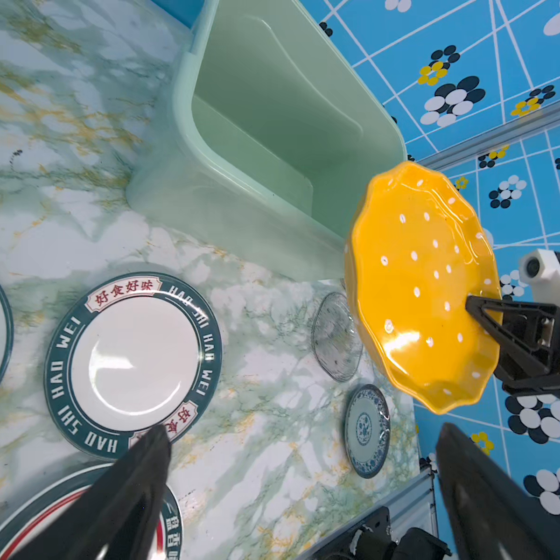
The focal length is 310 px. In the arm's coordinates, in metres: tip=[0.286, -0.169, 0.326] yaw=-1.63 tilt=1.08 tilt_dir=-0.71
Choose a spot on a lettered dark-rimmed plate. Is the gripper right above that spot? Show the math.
Lettered dark-rimmed plate: at (134, 346)
Spot straight below the gripper: (48, 394)
Error right in the picture ≈ 0.072 m
Error up in the picture ≈ 0.044 m
Picture right, in the arm's axes = (cos(yaw), sin(yaw)) = (cos(-1.63), sin(-1.63)) = (-0.059, -0.998)
Picture up, in the arm's axes = (-sin(yaw), cos(yaw)) = (0.998, -0.059)
Move = error right × picture right + error up × picture up = 0.072 × (-0.059, -0.998) + 0.044 × (0.998, -0.059) = (0.040, -0.074) m
Target = tip + move = (0.286, -0.169) + (0.040, -0.074) = (0.326, -0.243) m
Length of the move = √(0.040² + (-0.074)²) = 0.084 m
Lined up (within 0.02 m)? 0.084 ≥ 0.02, so no
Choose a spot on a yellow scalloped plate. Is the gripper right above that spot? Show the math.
Yellow scalloped plate: at (417, 249)
Spot straight below the gripper: (48, 394)
Error right in the picture ≈ 0.201 m
Error up in the picture ≈ 0.119 m
Picture right, in the arm's axes = (cos(yaw), sin(yaw)) = (cos(-1.63), sin(-1.63)) = (-0.059, -0.998)
Picture up, in the arm's axes = (-sin(yaw), cos(yaw)) = (0.998, -0.059)
Move = error right × picture right + error up × picture up = 0.201 × (-0.059, -0.998) + 0.119 × (0.998, -0.059) = (0.107, -0.208) m
Target = tip + move = (0.286, -0.169) + (0.107, -0.208) = (0.393, -0.377) m
Length of the move = √(0.107² + (-0.208)²) = 0.234 m
Lined up (within 0.02 m)? 0.234 ≥ 0.02, so no
